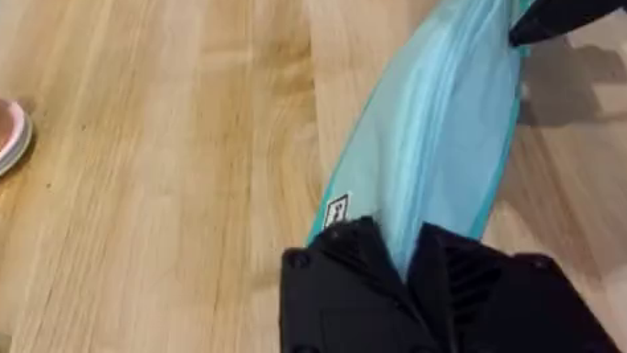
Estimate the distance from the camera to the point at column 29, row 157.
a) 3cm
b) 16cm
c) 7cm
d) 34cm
d

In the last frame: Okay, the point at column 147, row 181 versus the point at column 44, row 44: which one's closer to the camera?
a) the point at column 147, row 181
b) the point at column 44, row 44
a

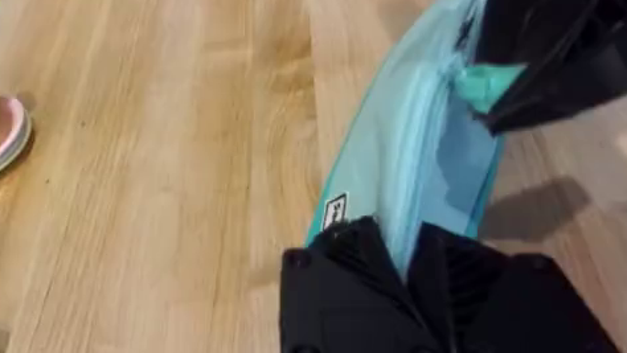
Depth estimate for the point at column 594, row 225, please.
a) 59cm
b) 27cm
b

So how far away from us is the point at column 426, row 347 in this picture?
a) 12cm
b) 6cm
a

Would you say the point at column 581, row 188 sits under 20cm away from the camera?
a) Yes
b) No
b

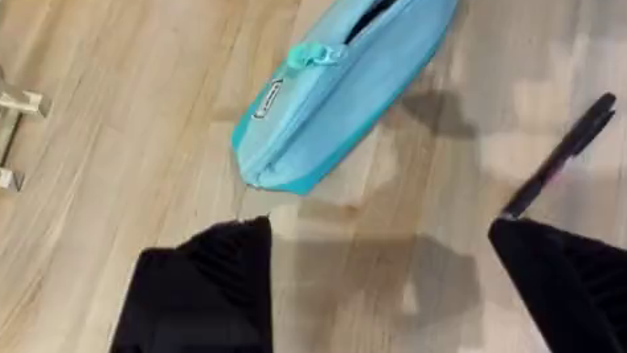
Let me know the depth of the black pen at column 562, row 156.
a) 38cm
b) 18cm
a

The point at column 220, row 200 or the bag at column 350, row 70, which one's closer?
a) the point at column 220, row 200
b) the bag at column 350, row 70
b

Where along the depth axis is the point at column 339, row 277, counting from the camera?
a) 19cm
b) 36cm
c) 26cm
b

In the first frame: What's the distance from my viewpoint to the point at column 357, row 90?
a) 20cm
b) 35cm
b

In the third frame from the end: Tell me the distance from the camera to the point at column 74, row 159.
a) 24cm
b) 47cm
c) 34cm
c

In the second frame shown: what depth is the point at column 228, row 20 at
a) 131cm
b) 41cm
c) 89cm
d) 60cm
b

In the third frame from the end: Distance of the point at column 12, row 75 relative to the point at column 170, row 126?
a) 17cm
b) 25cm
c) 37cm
a

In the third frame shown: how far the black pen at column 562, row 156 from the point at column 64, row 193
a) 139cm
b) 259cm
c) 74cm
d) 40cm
d

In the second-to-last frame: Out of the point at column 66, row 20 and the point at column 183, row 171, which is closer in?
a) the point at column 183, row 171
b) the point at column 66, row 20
a

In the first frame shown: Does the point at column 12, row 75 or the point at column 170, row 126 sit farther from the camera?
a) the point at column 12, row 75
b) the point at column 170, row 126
a

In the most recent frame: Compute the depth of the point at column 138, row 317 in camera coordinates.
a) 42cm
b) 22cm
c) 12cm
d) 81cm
c

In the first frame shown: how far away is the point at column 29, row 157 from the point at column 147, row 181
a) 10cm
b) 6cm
a

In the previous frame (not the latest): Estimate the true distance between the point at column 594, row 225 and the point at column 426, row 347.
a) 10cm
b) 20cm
b

